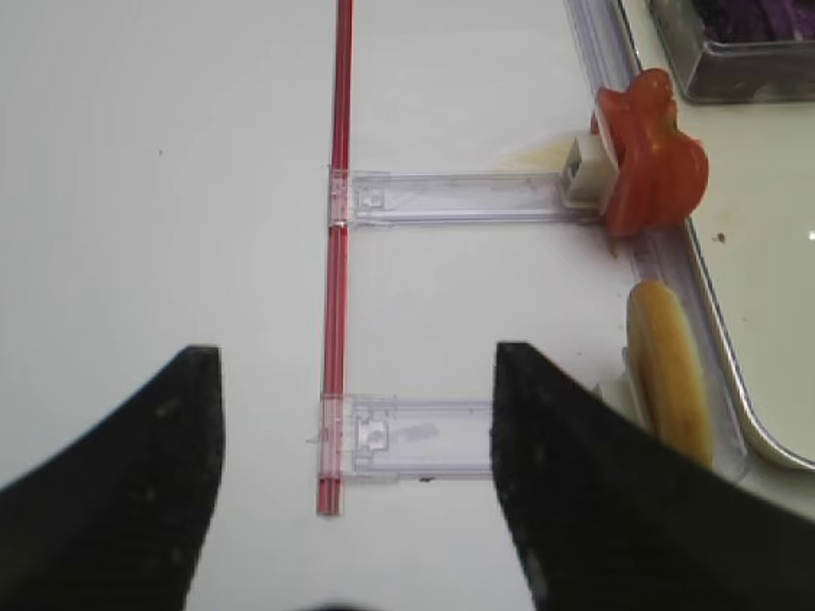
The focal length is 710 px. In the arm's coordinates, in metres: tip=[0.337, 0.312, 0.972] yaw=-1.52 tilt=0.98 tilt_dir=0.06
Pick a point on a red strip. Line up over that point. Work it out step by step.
Red strip: pixel (338, 259)
Spot straight below the gripper: (363, 592)
Gap right in the image ≈ -0.012 m
Gap up in the image ≈ 0.165 m
Image right, in the arm's axes = (cos(yaw), sin(yaw)) = (cos(-1.52), sin(-1.52)) = (0.051, -0.999)
Image up, in the arm's axes = (-sin(yaw), cos(yaw)) = (0.999, 0.051)
Move = gap right × image right + gap up × image up = -0.012 × (0.051, -0.999) + 0.165 × (0.999, 0.051) = (0.164, 0.020) m
Goal = tip + move = (0.337, 0.312) + (0.164, 0.020) = (0.501, 0.332) m
Length of the move = √(0.164² + 0.020²) = 0.165 m
Lined up before the move (within 0.02 m)? 0.165 ≥ 0.02, so no
